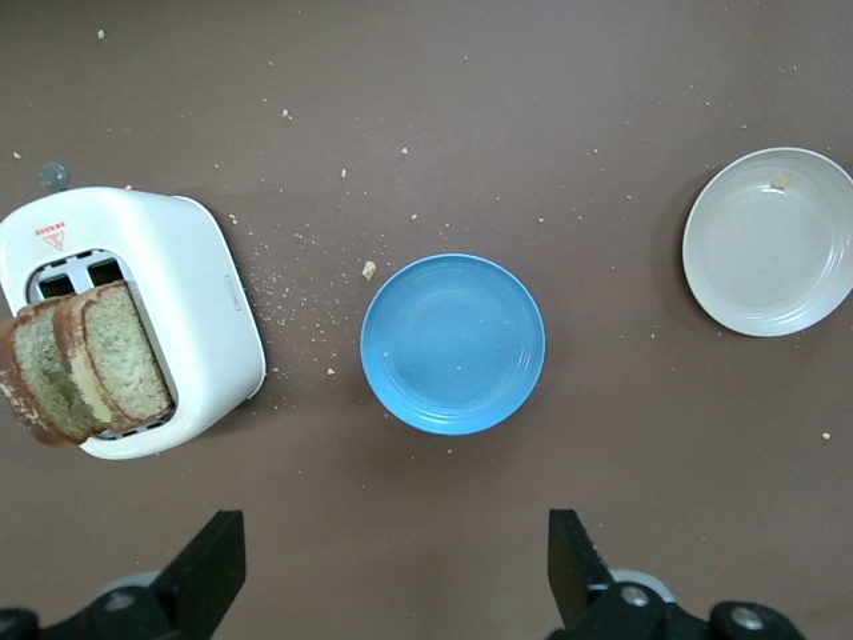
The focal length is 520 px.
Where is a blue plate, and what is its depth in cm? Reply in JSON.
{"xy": [451, 332], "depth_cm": 57.0}
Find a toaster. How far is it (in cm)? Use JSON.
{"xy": [75, 240], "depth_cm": 39.8}
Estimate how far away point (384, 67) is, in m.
0.532
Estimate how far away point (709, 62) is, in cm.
53.5
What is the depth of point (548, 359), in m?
0.582
